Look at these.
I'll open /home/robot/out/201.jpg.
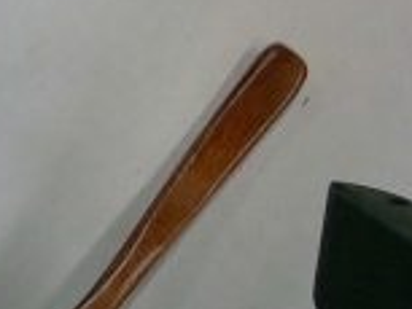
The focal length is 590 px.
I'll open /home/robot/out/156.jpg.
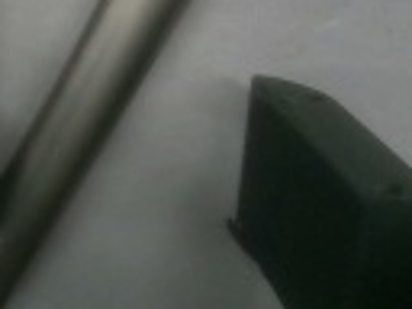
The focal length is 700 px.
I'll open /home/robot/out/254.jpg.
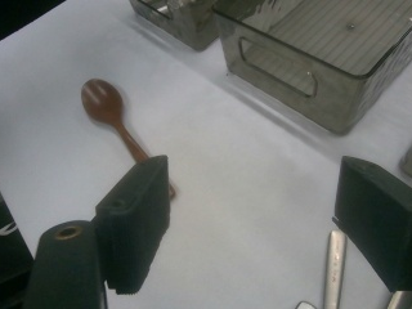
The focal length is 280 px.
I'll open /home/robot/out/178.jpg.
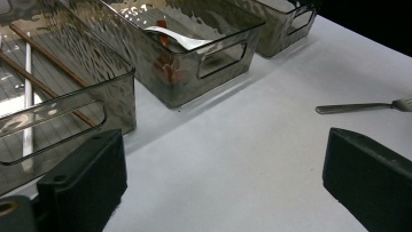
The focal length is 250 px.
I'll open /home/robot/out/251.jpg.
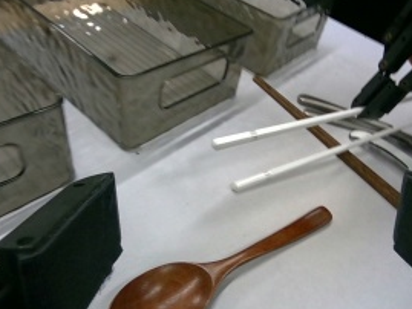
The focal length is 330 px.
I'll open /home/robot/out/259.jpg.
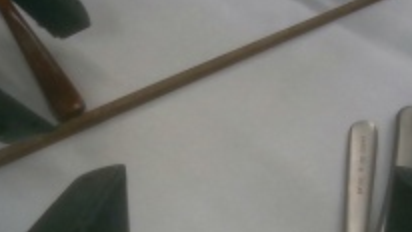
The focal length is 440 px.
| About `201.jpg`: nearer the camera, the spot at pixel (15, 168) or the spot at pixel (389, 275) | the spot at pixel (389, 275) |
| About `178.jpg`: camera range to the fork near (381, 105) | 36 centimetres |
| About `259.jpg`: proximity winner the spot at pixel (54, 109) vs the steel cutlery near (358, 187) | the steel cutlery near (358, 187) |
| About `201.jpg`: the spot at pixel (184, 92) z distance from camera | 18 centimetres |
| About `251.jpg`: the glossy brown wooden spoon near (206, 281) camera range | 21 centimetres |
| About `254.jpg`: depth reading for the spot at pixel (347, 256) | 20 centimetres |
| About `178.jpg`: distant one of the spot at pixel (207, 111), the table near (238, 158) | the spot at pixel (207, 111) |
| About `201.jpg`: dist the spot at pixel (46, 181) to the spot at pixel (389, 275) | 10 centimetres |
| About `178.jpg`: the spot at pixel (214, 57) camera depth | 38 centimetres |
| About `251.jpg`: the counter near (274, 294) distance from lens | 22 centimetres |
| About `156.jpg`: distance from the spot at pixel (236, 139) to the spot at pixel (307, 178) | 4 centimetres |
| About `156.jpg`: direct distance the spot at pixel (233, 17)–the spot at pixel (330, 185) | 4 centimetres |
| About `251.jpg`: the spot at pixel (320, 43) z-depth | 50 centimetres |
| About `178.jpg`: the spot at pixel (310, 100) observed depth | 35 centimetres |
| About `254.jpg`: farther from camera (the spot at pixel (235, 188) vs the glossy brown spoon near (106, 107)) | the glossy brown spoon near (106, 107) |
